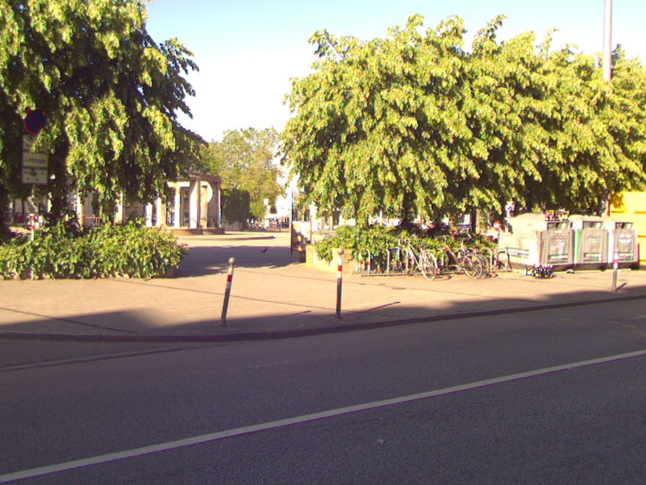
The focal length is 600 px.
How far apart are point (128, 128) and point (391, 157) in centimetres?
674

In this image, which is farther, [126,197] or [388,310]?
[126,197]

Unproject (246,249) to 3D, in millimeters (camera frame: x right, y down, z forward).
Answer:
(-2832, 253, 22054)

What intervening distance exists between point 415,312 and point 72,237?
26.0 ft

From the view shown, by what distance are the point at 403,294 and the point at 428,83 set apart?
24.9ft

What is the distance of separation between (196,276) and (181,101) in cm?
453

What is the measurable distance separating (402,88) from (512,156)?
4554 mm

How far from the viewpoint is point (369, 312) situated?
9951 mm

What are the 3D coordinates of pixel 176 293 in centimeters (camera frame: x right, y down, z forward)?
(-278, 92, 1126)

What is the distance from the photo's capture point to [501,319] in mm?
9863

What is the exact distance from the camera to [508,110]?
1772 centimetres

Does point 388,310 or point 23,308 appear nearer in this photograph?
point 23,308

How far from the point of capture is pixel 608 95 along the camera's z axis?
20.2 metres

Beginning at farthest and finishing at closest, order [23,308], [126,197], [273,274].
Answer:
[273,274]
[126,197]
[23,308]

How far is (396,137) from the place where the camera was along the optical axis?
16357 mm

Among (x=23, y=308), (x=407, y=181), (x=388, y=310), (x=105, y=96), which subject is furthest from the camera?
(x=407, y=181)

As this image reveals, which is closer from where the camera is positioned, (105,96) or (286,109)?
(105,96)

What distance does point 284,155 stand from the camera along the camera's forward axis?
18.3 meters

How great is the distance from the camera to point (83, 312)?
8.86m

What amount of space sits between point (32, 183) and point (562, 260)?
14.6 meters

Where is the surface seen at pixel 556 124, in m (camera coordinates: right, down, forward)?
(7.25, -3.55, 19.67)

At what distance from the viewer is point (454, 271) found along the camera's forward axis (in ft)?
55.2

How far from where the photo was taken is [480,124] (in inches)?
671
